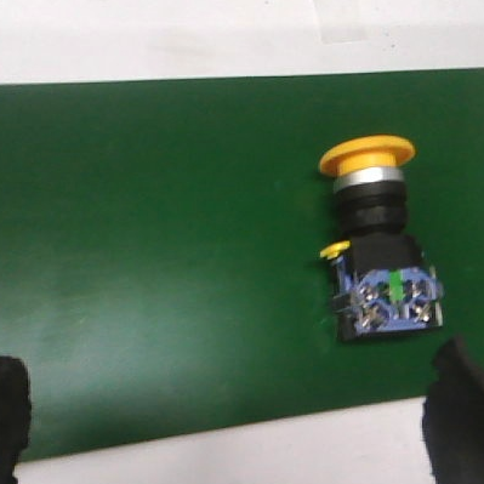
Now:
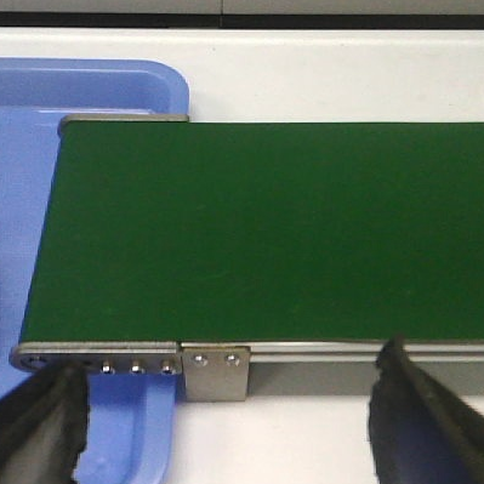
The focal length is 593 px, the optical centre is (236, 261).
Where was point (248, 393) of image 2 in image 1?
hidden
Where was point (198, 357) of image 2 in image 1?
out of view
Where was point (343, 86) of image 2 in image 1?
out of view
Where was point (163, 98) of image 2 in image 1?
out of view
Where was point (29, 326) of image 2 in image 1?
out of view
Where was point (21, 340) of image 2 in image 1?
out of view
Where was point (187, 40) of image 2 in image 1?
out of view
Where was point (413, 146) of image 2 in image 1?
[190, 127]
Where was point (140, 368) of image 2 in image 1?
out of view
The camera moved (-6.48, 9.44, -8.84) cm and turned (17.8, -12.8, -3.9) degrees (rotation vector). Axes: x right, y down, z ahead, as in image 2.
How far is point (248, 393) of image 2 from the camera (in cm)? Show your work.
Match in image 1: hidden, so can't triangulate
Depth ≈ 34.4 cm
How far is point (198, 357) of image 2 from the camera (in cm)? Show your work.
Match in image 1: out of view, so can't triangulate
Depth ≈ 28.8 cm
